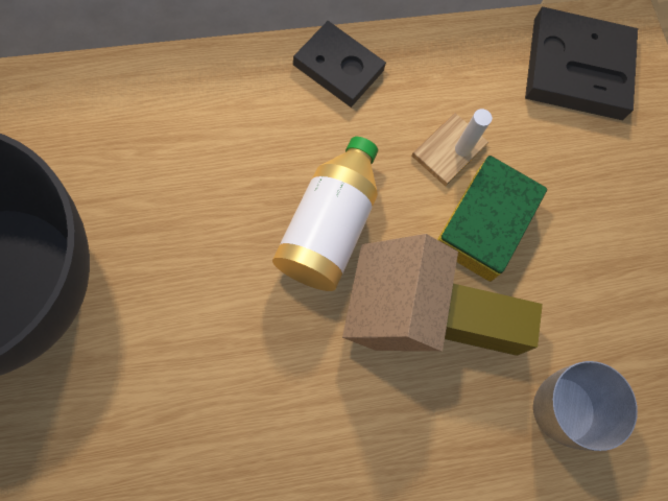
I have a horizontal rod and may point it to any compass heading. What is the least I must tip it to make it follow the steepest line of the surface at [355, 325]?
54 degrees.
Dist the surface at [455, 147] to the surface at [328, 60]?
16 cm.
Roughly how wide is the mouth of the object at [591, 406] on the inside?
7 cm.
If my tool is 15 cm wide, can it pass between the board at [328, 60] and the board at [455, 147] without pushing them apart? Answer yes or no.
No.
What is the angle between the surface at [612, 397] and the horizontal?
84 degrees.
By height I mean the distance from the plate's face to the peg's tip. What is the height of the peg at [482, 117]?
7 cm.
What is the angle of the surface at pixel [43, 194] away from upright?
16 degrees.
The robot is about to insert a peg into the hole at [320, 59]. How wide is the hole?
1 cm.
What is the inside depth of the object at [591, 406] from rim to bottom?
6 cm.
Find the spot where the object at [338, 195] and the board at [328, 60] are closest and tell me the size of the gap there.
6 cm.
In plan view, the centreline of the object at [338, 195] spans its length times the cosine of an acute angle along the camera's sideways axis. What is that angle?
67 degrees.
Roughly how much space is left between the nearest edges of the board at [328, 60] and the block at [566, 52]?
16 cm.
